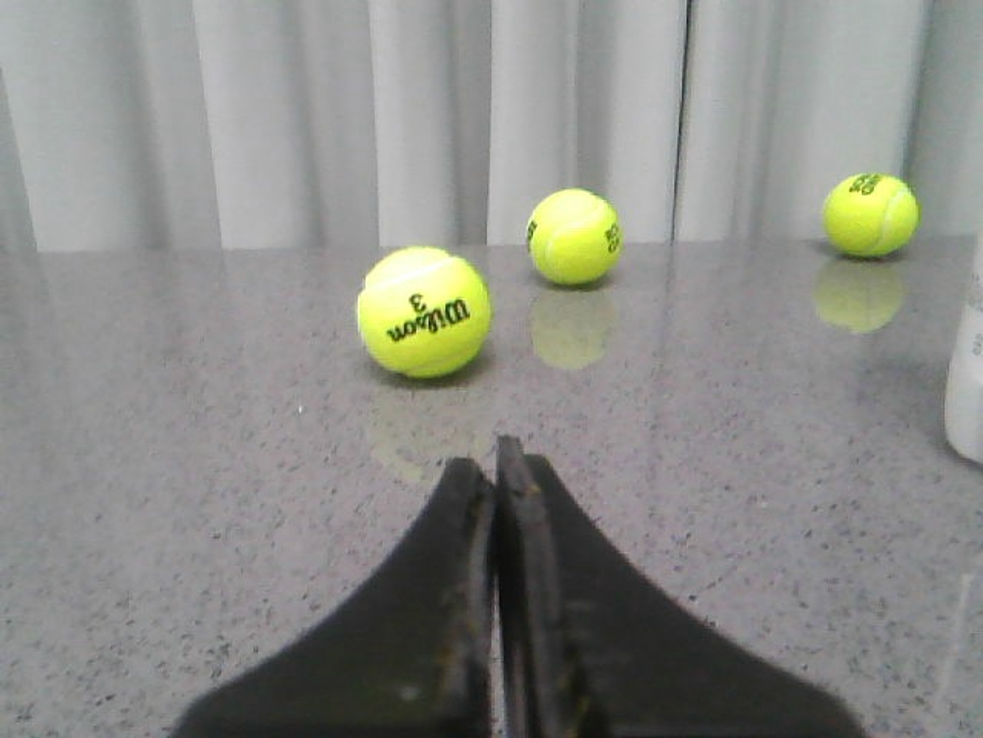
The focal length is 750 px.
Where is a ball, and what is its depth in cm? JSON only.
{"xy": [423, 312], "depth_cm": 37.3}
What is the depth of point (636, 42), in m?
0.612
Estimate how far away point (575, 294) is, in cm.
53.9
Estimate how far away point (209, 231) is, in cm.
67.4
